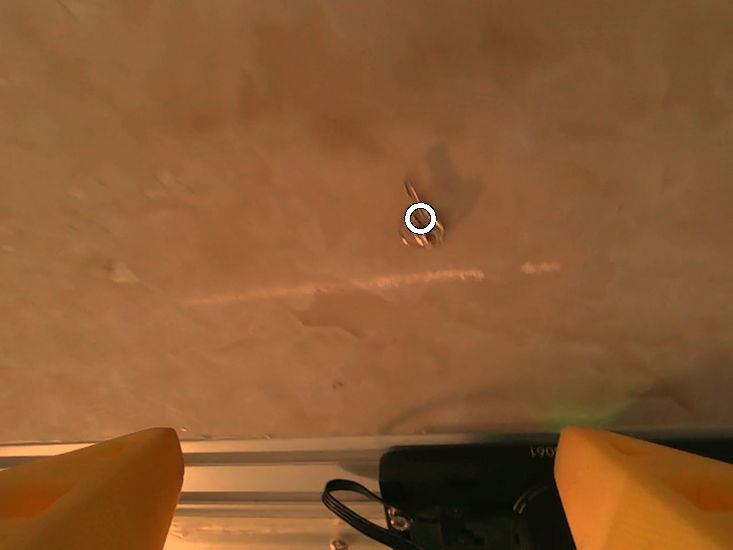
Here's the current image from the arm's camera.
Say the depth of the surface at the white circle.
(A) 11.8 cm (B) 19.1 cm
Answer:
B
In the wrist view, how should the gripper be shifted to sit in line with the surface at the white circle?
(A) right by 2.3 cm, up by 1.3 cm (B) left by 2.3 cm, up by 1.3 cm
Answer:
A
